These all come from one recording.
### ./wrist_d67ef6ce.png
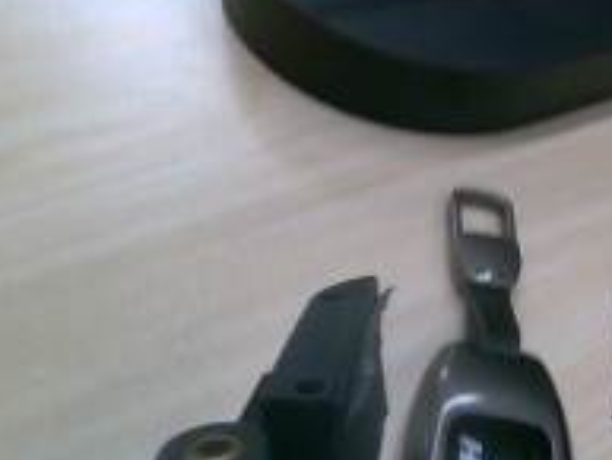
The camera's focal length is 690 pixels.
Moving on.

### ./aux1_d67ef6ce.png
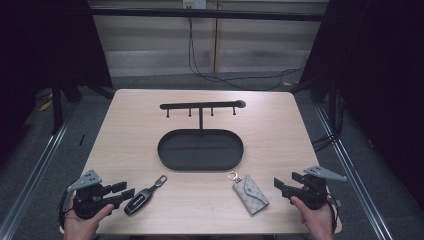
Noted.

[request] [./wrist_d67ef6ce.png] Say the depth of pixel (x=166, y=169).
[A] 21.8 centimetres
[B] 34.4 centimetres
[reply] [A]
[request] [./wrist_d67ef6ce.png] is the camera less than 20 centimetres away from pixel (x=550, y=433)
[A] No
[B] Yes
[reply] [B]
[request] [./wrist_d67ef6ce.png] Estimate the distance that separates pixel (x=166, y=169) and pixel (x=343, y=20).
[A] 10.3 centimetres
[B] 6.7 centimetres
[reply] [A]
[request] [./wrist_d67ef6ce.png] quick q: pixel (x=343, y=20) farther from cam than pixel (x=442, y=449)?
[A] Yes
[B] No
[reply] [A]
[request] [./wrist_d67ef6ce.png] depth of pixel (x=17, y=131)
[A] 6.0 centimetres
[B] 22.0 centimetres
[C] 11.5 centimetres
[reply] [B]
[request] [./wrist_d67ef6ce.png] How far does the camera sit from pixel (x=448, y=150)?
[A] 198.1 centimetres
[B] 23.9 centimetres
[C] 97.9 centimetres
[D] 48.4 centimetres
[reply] [B]
